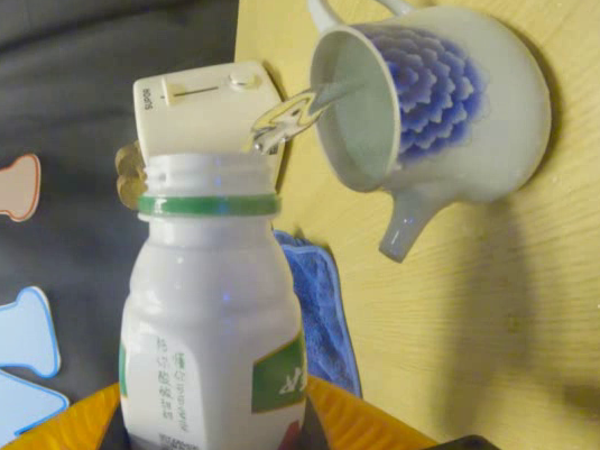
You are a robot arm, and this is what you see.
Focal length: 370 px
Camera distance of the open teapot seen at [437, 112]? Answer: 101 mm
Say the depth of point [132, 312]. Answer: 85 mm
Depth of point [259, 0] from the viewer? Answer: 360 mm
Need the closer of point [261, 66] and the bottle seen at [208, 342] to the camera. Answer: The bottle seen at [208, 342]
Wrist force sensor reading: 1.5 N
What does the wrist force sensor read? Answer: The wrist force sensor reads 1.5 N.
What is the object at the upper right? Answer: A teapot
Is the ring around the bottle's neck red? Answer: No, the ring around the bottle's neck is green.
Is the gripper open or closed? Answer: Closed around a bottle
